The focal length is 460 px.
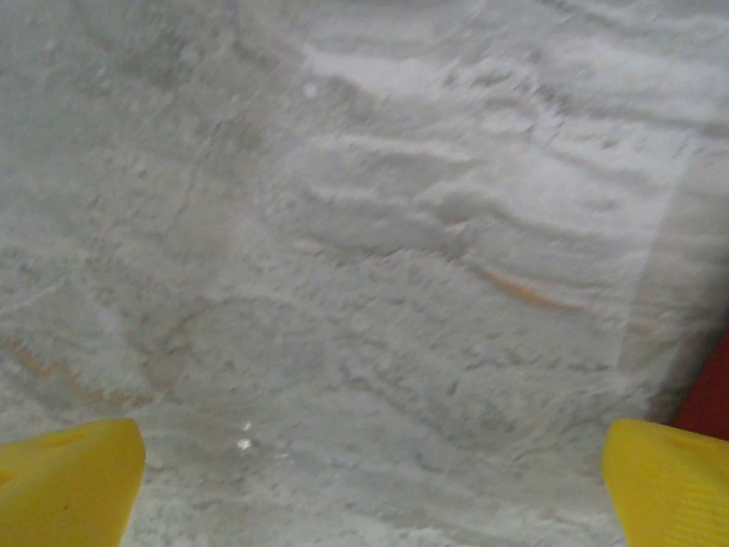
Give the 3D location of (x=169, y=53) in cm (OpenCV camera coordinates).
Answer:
(-3.8, -4.3, 8.9)

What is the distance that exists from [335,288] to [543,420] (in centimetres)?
5.4

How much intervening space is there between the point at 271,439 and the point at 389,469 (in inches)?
1.07

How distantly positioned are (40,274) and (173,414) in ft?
0.132

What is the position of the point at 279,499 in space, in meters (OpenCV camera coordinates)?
(-0.019, 0.051, 0.103)

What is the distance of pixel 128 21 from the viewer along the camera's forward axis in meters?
0.088

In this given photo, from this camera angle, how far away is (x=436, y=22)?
0.089 meters

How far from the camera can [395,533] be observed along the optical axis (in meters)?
0.104

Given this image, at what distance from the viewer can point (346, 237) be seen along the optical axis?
95 mm

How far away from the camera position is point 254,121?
0.091 metres

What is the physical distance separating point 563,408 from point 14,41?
13.5cm

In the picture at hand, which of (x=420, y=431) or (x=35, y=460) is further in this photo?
(x=420, y=431)

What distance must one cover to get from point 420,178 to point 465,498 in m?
0.071

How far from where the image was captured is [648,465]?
79 mm

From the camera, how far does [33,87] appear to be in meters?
0.090

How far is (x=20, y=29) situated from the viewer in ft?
0.291

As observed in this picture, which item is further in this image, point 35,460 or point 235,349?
point 235,349

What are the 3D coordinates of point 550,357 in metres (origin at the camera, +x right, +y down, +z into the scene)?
(0.040, 0.018, 0.098)

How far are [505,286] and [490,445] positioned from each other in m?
0.035

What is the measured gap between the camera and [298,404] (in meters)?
0.100
